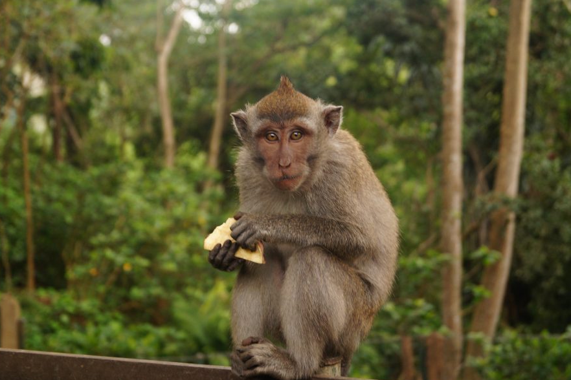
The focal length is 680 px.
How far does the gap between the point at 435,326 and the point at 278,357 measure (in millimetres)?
6662

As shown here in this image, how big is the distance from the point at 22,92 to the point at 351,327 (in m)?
13.4

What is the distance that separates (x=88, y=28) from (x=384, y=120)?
7.52 meters

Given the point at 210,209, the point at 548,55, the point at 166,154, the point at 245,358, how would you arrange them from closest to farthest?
1. the point at 245,358
2. the point at 548,55
3. the point at 210,209
4. the point at 166,154

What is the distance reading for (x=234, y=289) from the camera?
325 cm

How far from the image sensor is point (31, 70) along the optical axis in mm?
15003

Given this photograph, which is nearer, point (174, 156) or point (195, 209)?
point (195, 209)

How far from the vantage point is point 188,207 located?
11.6m

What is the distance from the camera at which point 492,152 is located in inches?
501

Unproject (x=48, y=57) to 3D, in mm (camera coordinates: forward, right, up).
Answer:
(11860, -4129, 2304)

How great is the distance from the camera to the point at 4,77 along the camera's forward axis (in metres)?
13.6

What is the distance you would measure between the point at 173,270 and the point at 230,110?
11.4m

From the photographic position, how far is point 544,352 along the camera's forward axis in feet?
24.0

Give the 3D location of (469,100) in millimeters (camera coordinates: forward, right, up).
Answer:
(12450, 3369, 1646)

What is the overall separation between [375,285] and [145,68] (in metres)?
19.5

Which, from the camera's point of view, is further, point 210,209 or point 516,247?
point 210,209

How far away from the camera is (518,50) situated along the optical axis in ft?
32.2

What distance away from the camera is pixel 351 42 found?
19.5 meters

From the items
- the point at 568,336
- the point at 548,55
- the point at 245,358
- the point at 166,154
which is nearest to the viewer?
the point at 245,358

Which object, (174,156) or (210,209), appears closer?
(210,209)

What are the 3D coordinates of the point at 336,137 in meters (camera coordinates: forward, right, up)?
(3.42, 0.26, 0.27)

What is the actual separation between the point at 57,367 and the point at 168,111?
54.4 feet

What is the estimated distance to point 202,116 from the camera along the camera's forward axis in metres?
21.9
